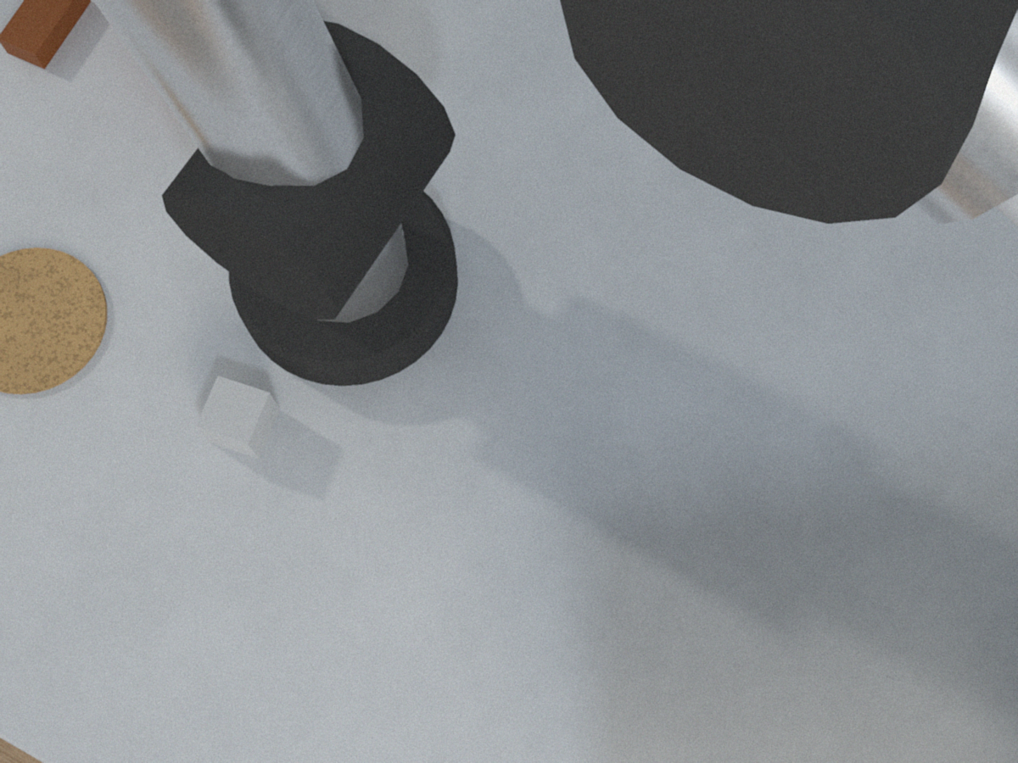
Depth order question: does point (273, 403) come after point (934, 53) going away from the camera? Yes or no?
yes

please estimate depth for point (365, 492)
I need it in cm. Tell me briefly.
Point (365, 492) appears at a camera distance of 71.5 cm.

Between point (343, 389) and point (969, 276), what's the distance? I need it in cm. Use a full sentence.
Taking depth into account, point (343, 389) and point (969, 276) are 38.1 cm apart.

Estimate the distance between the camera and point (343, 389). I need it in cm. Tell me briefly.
Point (343, 389) appears at a camera distance of 73.5 cm.

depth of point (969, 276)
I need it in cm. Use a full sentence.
As far as I can tell, point (969, 276) is 75.4 cm from the camera.

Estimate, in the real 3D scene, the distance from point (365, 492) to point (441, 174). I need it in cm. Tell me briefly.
The distance separating point (365, 492) and point (441, 174) is roughly 20.8 cm.

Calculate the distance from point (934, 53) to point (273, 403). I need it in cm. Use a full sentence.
The direct distance between point (934, 53) and point (273, 403) works out to 51.4 cm.

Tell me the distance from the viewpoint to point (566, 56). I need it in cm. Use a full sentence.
In this image, the depth of point (566, 56) is roughly 80.8 cm.

